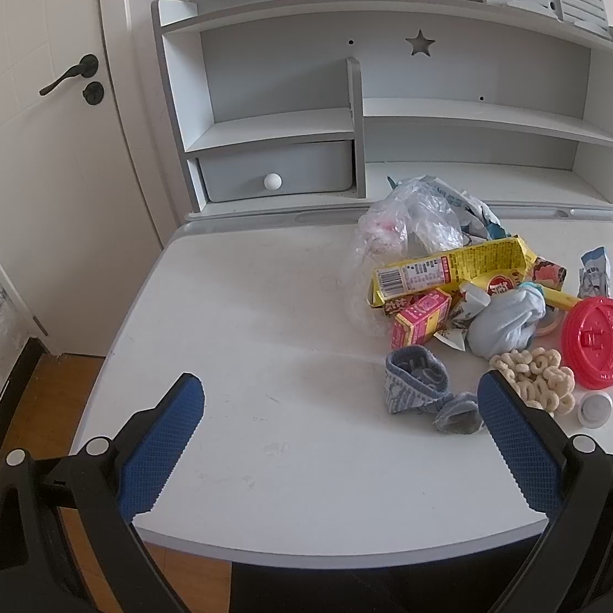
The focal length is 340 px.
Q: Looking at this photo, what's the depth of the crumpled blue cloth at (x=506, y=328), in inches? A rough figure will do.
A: Approximately 10 in.
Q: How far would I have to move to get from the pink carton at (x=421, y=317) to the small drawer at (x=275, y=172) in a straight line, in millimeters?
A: Approximately 324 mm.
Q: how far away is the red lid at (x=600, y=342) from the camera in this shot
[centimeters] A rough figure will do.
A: Approximately 22 cm.
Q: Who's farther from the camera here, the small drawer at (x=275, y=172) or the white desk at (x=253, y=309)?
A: The small drawer.
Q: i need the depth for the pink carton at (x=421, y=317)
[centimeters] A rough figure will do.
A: Approximately 25 cm.
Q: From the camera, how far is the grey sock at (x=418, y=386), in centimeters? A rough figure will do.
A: Approximately 22 cm.
